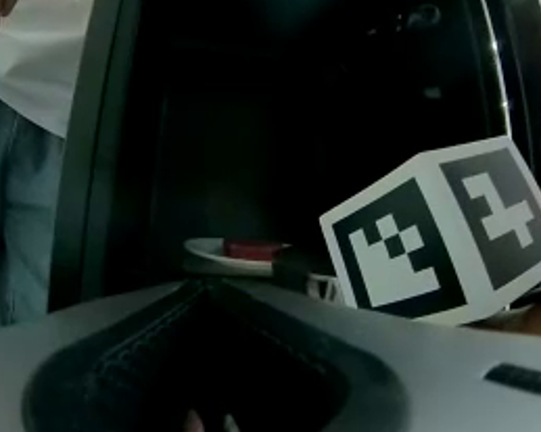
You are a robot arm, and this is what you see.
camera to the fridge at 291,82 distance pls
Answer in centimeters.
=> approx. 47.7 centimeters
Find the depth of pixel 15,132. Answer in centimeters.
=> approx. 32.7 centimeters
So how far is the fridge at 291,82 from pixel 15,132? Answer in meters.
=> approx. 0.421 meters
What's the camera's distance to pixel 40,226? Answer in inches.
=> approx. 14.1 inches
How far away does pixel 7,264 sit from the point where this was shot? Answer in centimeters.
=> approx. 34.6 centimeters
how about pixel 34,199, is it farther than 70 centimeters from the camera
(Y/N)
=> N
